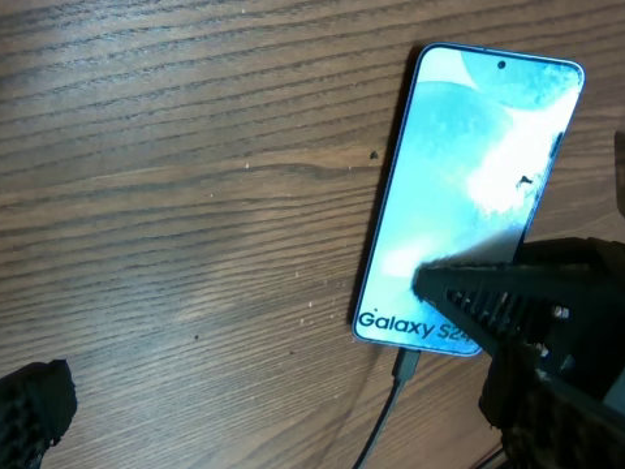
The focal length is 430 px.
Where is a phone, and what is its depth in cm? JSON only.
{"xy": [492, 98], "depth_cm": 19.4}
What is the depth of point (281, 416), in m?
0.249
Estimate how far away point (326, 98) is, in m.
0.182
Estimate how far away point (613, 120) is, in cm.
29.2
